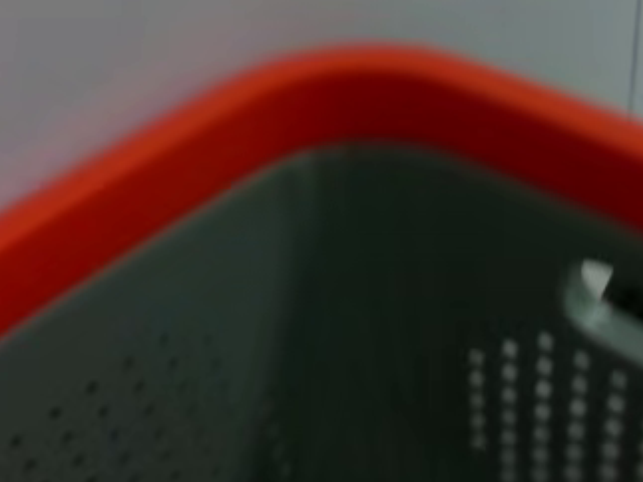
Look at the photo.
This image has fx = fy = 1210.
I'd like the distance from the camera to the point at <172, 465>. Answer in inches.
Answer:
About 12.5 in.
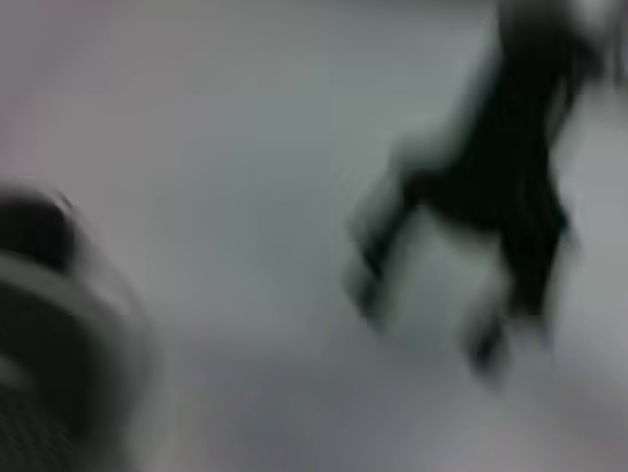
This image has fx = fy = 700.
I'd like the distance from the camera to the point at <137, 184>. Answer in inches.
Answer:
About 18.8 in.
